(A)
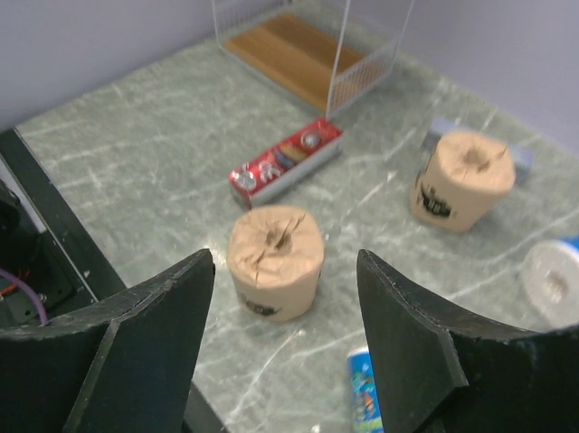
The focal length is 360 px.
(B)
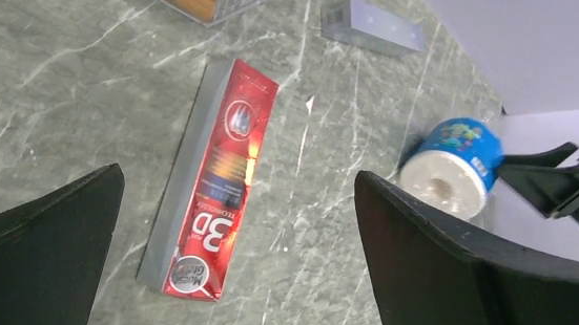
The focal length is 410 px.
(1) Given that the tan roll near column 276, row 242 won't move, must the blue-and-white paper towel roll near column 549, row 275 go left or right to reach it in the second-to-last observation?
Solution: left
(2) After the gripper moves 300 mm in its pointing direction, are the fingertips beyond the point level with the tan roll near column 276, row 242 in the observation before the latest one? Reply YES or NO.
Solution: YES
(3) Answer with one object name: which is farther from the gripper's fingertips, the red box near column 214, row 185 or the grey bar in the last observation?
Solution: the grey bar
